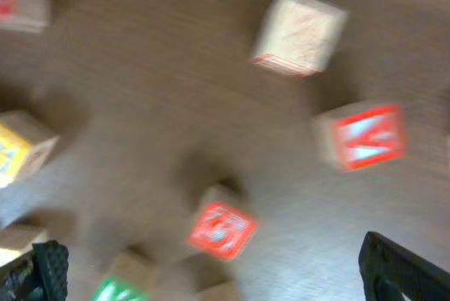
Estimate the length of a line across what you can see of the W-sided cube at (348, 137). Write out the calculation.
Physical size ≈ 5.5 cm
Edge pixels: (317, 144), (402, 126)
Size in the image = √((402 − 317)² + (144 − 126)²) = 87 px
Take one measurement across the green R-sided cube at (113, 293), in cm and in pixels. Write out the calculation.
Physical size ≈ 3.3 cm
Edge pixels: (96, 293), (146, 293)
Size in the image = 146 − 96 = 50 px
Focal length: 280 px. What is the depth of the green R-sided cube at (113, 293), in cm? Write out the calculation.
Depth = focal length × physical size ÷ size in the image = 280 × 3.3 ÷ 50 = 18.5 cm
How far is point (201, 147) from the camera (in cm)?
18.8
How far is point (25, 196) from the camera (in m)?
0.20
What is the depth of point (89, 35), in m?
0.17
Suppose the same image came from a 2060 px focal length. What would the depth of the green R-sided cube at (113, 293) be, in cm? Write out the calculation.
Depth = focal length × physical size ÷ size in the image = 2060 × 3.3 ÷ 50 = 136.0 cm
